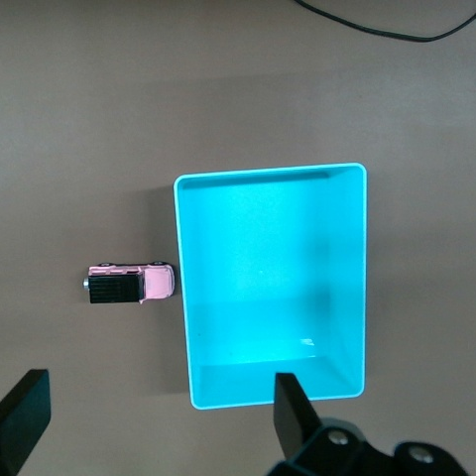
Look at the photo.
Operator: from the fingertips, is the bin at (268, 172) under 20 centimetres away
[1] No
[2] Yes
Robot: 1
Operator: Along the approach direction, how far is the jeep past the fingertips?
[1] 38.5 centimetres
[2] 61.8 centimetres
[3] 24.0 centimetres
[4] 14.9 centimetres
Robot: 1
Operator: How far across, left or right, is the jeep from the jaws?
[1] 7.4 centimetres to the right
[2] 7.4 centimetres to the left
Robot: 2
